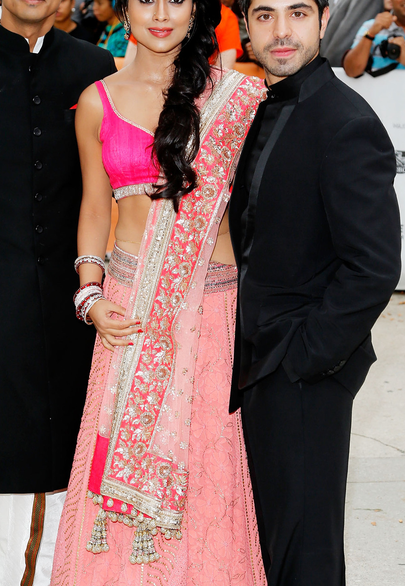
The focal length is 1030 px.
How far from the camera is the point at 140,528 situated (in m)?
2.72

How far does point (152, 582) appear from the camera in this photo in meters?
2.77

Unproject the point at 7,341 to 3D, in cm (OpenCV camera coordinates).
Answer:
(-58, 14, 301)

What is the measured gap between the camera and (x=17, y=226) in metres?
2.97

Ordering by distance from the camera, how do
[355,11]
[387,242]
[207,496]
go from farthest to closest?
[355,11], [207,496], [387,242]

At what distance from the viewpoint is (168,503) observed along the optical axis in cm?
271

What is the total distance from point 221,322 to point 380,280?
0.63m

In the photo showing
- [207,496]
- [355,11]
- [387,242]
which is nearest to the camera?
[387,242]

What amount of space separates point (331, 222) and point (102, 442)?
0.92 metres

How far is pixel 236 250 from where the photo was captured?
8.84 ft

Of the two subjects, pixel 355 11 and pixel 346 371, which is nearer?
pixel 346 371

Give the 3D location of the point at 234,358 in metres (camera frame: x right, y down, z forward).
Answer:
(0.08, 0.18, 2.73)

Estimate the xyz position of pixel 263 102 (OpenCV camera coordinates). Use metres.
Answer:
(0.15, -0.47, 2.58)

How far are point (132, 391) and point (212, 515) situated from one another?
1.36 feet

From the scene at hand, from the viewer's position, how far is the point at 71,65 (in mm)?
3058

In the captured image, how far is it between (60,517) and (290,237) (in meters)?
1.20

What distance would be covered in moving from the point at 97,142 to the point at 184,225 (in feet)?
1.20

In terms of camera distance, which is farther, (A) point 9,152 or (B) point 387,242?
(A) point 9,152

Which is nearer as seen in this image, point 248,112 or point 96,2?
point 248,112

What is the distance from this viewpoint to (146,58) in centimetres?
281

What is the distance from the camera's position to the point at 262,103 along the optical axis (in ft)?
8.47

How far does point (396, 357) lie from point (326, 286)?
365 centimetres

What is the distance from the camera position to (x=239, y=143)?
2723mm
